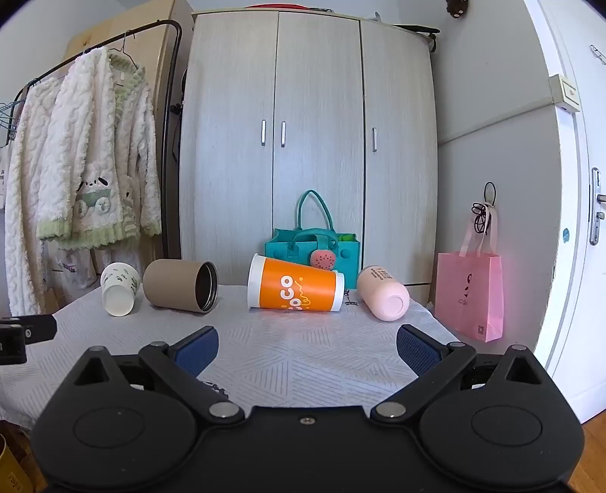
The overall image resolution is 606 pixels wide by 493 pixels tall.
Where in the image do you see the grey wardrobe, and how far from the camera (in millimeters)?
(311, 133), 976 millimeters

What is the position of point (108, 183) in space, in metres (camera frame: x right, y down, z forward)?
(-0.560, -0.231, 0.633)

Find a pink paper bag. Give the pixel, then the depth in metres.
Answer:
(470, 296), 0.799 metres

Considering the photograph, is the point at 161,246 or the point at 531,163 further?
the point at 161,246

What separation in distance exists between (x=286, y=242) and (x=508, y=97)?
0.902 metres

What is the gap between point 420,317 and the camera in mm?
404

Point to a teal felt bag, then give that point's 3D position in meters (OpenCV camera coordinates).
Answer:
(313,243), at (0.022, -0.066, 0.852)

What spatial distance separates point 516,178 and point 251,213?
908mm

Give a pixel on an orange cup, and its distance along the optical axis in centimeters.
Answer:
[295,284], 39.2 centimeters

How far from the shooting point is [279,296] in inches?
15.44

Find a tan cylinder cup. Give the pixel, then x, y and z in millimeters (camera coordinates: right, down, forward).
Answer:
(180,280), at (-175, 21, 366)

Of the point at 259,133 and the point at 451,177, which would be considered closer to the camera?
the point at 259,133

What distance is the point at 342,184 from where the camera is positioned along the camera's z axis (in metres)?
1.035

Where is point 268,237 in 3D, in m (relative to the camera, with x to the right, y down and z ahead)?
(-0.137, -0.102, 1.034)

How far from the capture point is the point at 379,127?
100.6cm

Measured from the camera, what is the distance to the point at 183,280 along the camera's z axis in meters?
0.365

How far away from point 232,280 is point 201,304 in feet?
2.167

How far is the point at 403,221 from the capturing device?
3.632 ft

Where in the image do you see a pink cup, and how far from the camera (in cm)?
(383, 292), 37.8 cm

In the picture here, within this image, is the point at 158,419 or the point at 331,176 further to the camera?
the point at 331,176

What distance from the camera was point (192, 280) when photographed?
1.187 ft

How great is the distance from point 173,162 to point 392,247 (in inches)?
41.95

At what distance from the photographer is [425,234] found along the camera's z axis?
1.139 meters
